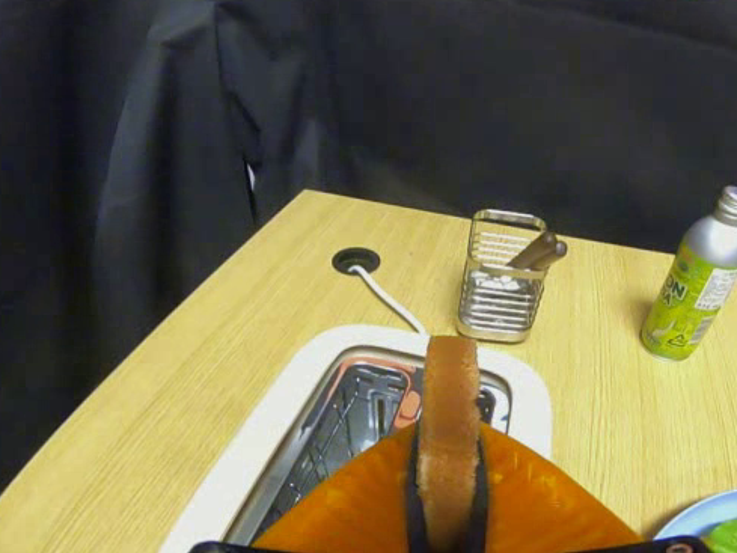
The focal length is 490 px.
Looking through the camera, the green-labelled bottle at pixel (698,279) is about 357 mm away.
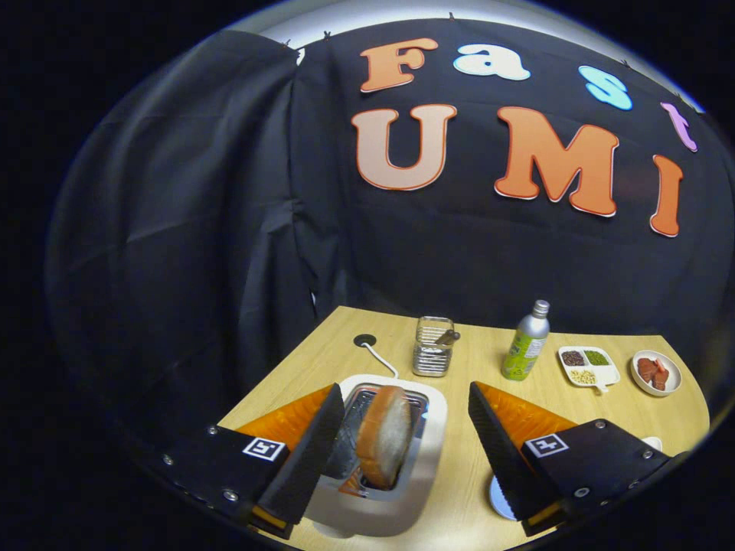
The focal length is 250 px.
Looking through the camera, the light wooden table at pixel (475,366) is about 464 mm away.
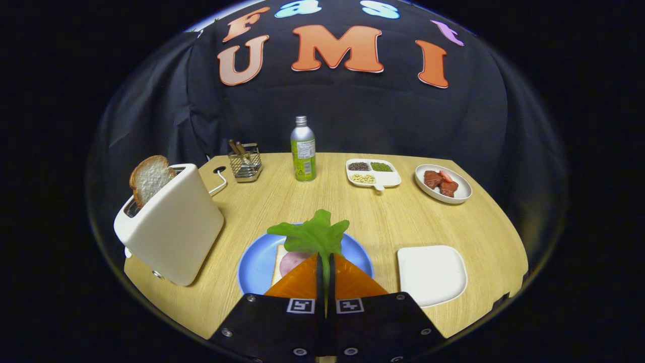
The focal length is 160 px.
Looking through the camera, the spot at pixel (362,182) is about 441 mm away.
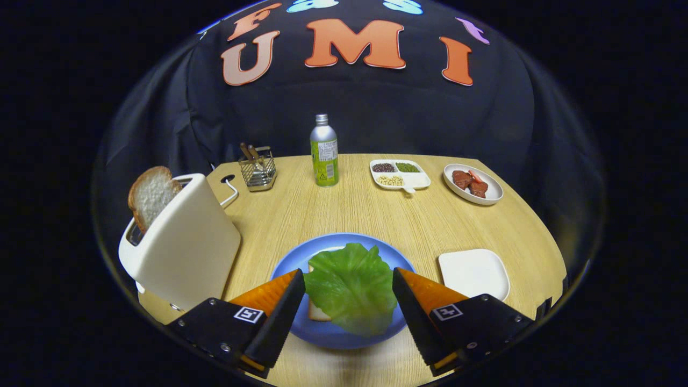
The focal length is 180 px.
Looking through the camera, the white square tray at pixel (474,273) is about 217 mm away.
